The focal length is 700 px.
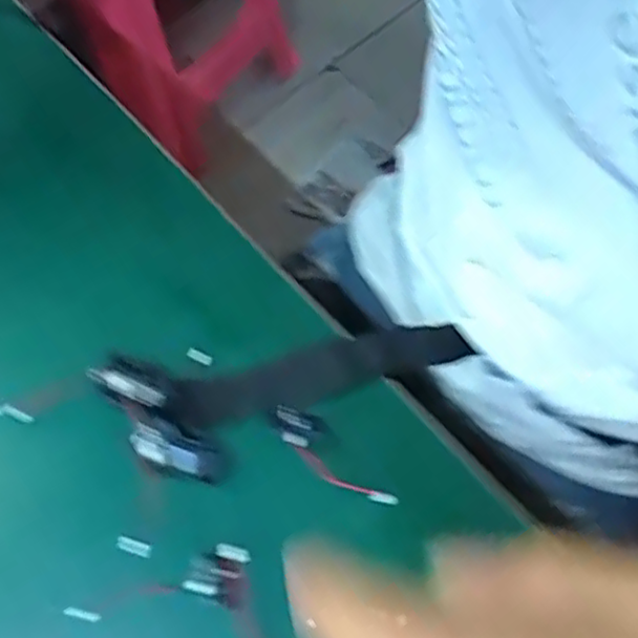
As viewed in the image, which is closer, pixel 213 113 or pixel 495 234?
pixel 495 234

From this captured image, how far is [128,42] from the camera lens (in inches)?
40.15

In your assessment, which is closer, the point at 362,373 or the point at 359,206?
the point at 362,373

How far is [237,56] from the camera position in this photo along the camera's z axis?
122.7cm

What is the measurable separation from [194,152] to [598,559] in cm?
109.9

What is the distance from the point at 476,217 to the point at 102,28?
769 millimetres

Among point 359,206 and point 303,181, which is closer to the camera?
point 359,206

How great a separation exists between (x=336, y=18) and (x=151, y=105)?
49.7 centimetres

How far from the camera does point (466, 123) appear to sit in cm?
35.8

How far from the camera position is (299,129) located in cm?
127.0

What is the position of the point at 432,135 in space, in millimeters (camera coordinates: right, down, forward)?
(67, -108, 418)

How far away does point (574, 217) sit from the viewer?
0.35m

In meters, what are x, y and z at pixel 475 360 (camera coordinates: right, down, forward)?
(0.098, 0.026, 0.434)

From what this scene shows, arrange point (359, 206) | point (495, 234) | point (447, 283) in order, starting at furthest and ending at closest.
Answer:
point (359, 206) > point (447, 283) > point (495, 234)

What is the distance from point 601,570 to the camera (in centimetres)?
17.0

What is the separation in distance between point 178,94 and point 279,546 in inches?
37.71

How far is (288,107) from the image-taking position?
1.32 meters

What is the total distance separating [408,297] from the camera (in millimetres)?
471

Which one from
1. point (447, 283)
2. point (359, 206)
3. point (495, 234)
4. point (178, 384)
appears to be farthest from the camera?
point (359, 206)

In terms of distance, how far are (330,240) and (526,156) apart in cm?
21.8

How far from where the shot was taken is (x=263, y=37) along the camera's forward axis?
1309 millimetres

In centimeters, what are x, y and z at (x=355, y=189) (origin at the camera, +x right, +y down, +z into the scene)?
(6.6, -23.4, 128.1)

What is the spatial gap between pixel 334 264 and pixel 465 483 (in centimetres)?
23.7
